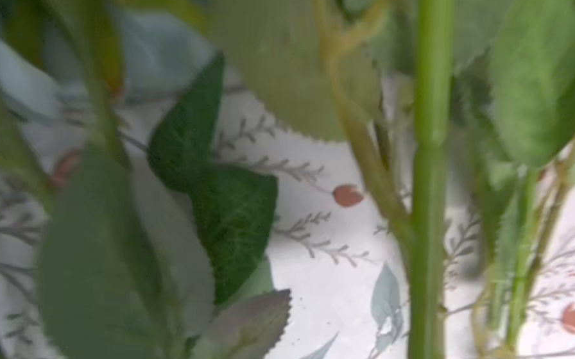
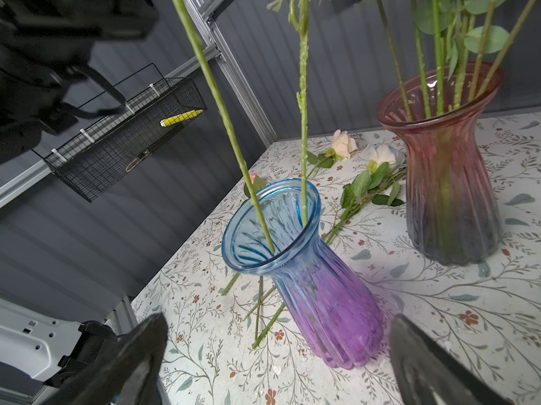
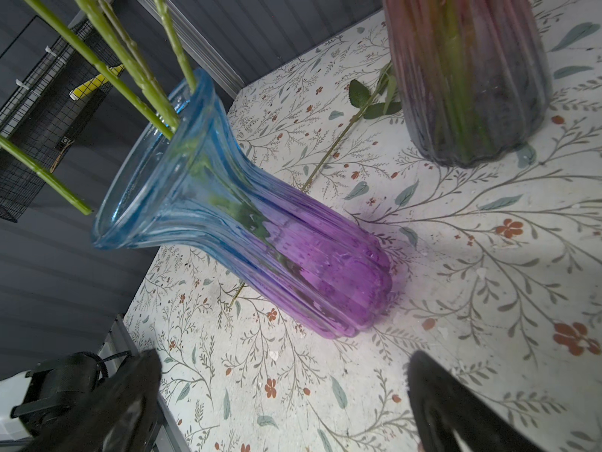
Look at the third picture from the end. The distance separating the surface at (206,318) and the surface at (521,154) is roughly 9.3 cm.
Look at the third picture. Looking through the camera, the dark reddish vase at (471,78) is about 18.3 cm away.
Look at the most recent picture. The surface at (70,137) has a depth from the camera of 44.4 cm.
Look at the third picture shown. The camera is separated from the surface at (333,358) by 25.2 cm.
